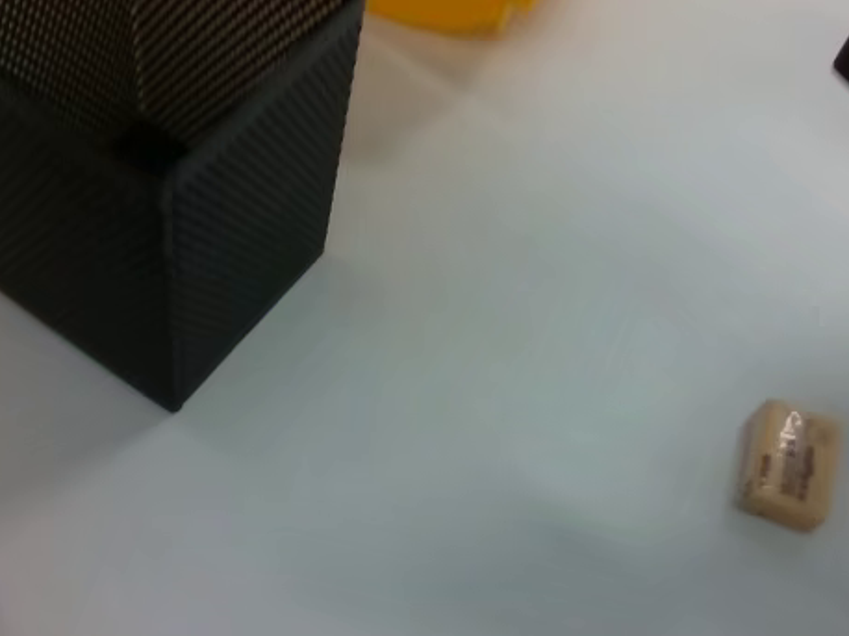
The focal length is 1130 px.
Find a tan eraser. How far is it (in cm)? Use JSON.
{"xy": [790, 464], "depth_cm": 32.0}
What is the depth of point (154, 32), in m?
0.311
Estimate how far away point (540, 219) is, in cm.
35.5
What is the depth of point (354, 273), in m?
0.337
